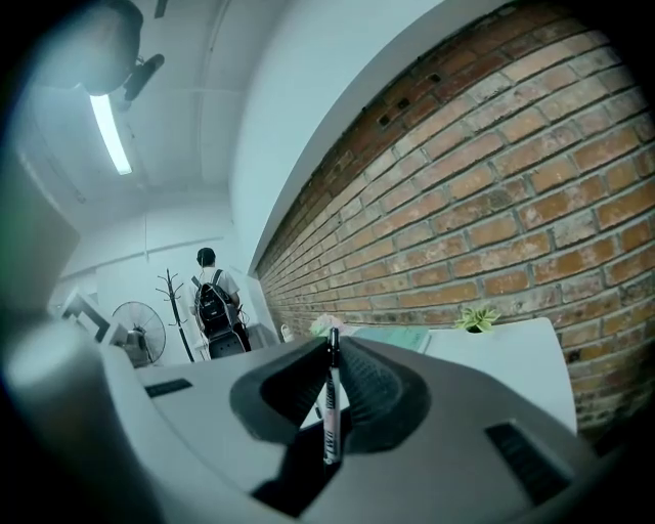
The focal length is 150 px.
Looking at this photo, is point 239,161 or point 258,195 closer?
point 258,195

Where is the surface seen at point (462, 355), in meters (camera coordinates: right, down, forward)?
(0.265, 0.196, 0.232)

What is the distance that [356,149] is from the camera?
0.466m

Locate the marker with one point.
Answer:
(330, 410)

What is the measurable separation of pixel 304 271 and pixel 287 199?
0.436 meters

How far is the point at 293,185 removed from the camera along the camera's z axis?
0.647 m

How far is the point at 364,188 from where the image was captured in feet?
1.594

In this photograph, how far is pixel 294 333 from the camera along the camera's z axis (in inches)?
54.57

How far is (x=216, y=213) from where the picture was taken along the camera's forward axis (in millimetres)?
2156

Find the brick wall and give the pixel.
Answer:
[512, 206]

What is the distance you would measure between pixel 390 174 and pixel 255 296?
2.307m

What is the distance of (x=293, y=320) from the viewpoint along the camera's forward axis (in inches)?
52.15

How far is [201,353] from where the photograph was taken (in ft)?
3.949

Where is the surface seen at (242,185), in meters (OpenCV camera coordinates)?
(-0.927, -0.761, 1.338)

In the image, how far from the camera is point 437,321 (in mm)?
376

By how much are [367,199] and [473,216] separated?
31.1 cm

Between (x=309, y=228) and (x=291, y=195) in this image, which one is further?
(x=309, y=228)

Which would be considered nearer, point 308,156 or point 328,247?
point 308,156

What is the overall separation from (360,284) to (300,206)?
21.28 inches
